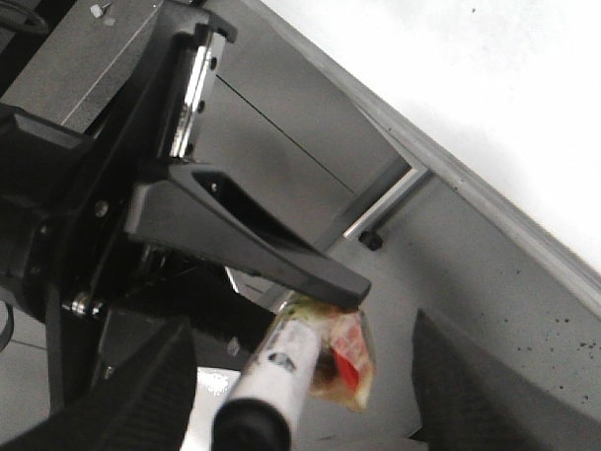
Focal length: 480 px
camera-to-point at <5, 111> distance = 15.9 centimeters
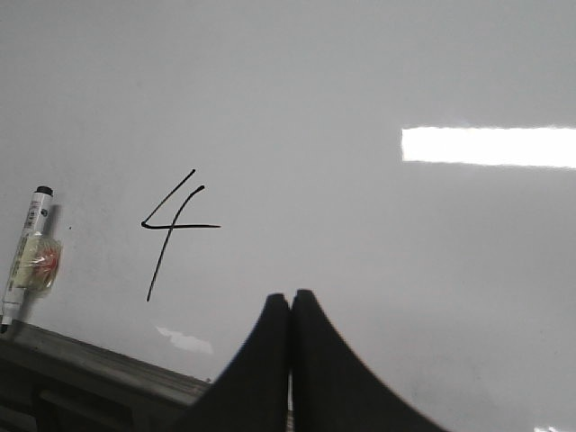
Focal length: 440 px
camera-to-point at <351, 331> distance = 29.4 centimeters
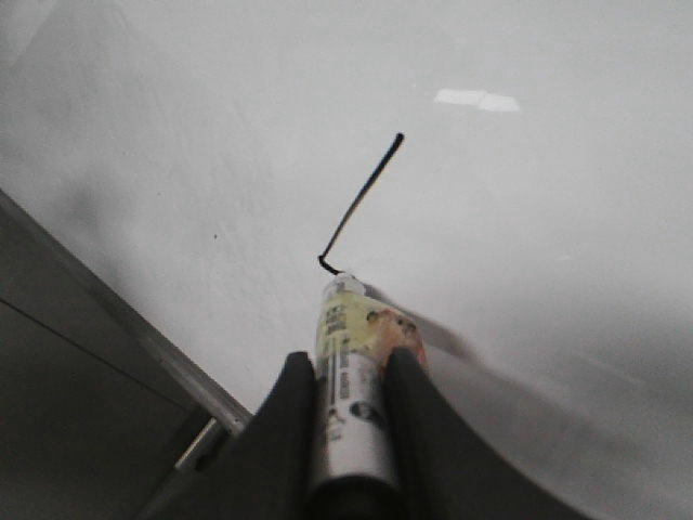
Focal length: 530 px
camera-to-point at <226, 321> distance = 27.6 centimeters
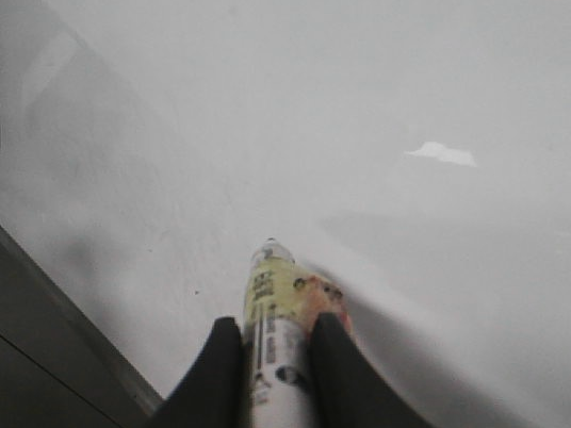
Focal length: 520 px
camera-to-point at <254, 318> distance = 11.5 centimeters
